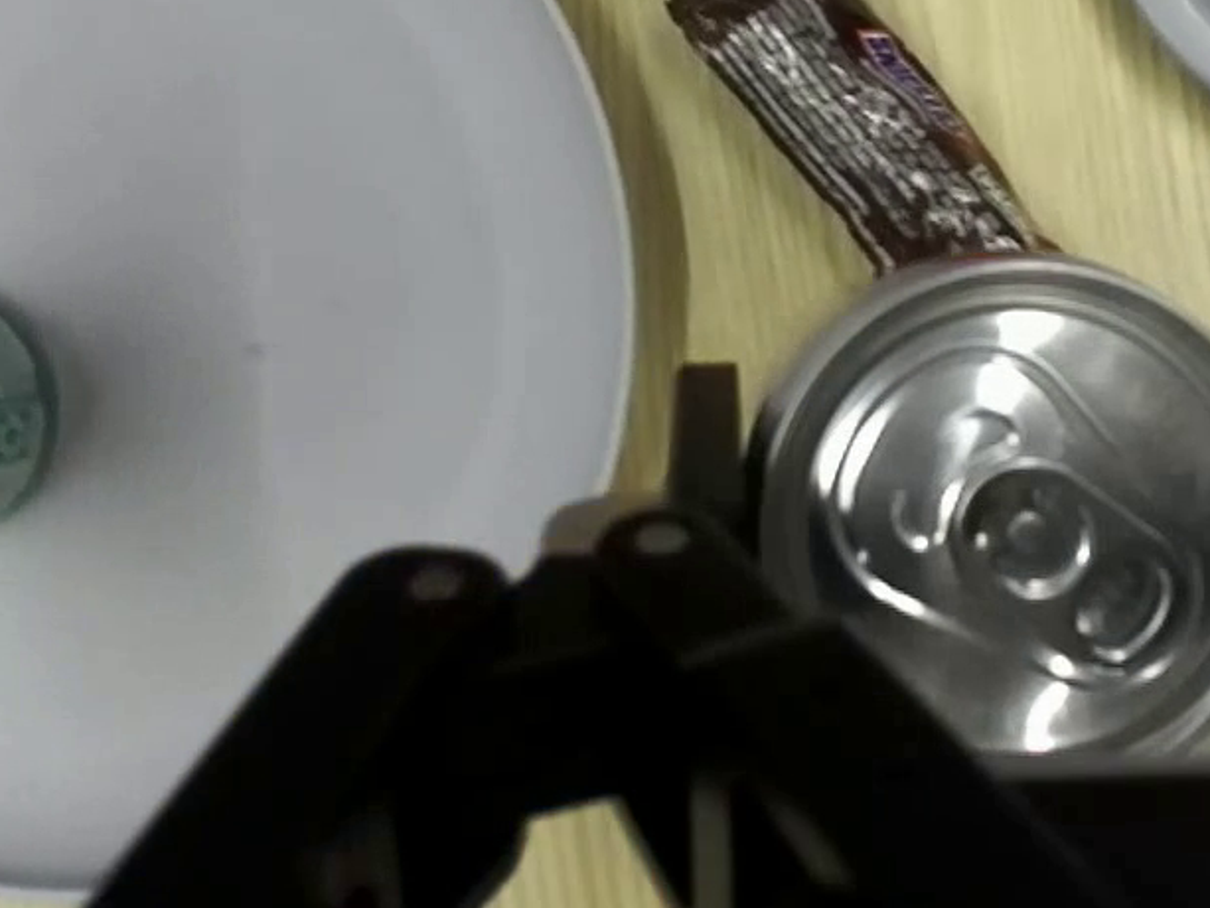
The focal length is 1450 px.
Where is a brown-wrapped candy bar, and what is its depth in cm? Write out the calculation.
Location: (806, 56)
Edge pixels: (799, 168), (923, 66)
Apparent span = sqrt((923 - 799)^2 + (168 - 66)^2) = 161 px
True span: about 3.3 cm
Depth = focal length * true span / apparent span = 1450 * 3.3 / 161 = 29.7 cm
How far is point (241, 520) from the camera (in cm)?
33.0
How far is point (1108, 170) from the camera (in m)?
0.318
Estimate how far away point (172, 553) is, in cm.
33.1
